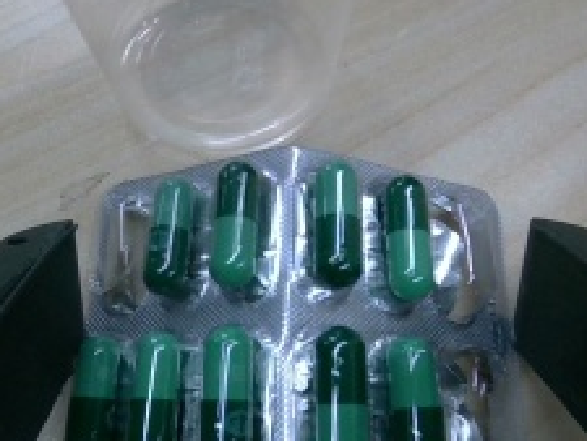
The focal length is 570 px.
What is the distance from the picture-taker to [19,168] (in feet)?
0.38

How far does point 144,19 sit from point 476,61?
81 millimetres

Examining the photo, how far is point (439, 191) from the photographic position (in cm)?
11.3

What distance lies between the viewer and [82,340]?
0.09 meters

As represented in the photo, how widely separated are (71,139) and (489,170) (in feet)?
0.29

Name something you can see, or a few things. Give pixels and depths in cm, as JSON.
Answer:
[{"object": "cup", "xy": [225, 35], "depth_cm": 8.3}, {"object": "blister pack", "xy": [290, 332], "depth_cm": 9.4}]

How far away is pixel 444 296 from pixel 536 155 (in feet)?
0.13

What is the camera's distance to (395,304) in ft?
0.32

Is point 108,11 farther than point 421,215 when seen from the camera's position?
No

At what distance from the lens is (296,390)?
9.0 centimetres

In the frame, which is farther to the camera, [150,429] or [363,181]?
[363,181]

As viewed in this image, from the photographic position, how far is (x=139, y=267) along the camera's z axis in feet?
0.33

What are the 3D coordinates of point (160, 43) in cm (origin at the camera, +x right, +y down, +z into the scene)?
(-2.0, -2.7, 8.3)

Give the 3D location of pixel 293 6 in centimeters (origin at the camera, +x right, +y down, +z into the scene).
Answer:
(0.0, -3.1, 8.2)

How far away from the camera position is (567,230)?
86 mm

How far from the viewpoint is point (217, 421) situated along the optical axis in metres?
0.08

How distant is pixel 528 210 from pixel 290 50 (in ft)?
0.19
